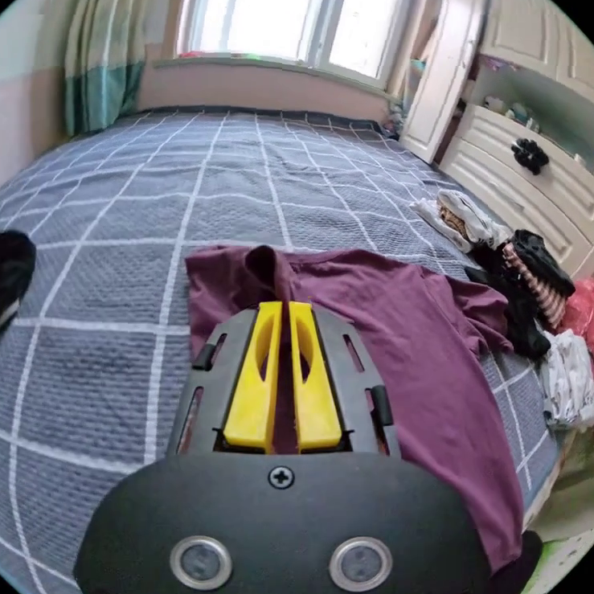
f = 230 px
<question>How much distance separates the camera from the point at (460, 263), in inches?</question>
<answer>20.1 inches.</answer>
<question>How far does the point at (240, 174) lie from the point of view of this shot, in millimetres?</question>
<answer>540 millimetres.</answer>
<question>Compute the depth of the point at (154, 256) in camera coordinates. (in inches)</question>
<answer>11.7 inches.</answer>
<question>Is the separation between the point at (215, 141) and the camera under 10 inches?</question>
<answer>Nope.</answer>
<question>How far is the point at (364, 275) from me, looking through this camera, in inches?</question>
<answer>14.7 inches.</answer>
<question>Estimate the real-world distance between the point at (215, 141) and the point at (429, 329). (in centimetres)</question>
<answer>90.4 centimetres.</answer>
